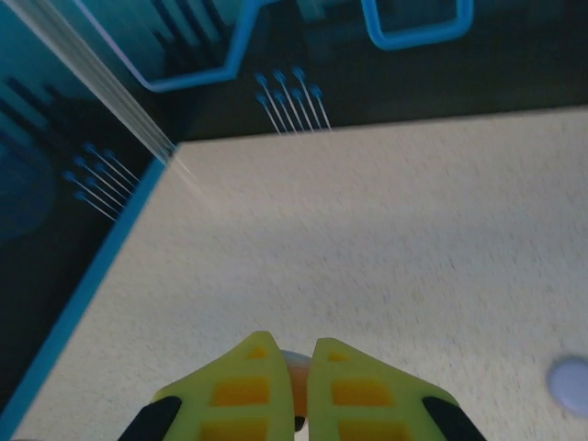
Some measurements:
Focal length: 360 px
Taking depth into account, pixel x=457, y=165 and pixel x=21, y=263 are 74.8 cm apart.
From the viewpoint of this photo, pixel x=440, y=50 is 50.0 cm away.
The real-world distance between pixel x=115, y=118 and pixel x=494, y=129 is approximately 74.0 cm.
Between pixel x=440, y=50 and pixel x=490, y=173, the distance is 18.7 cm.
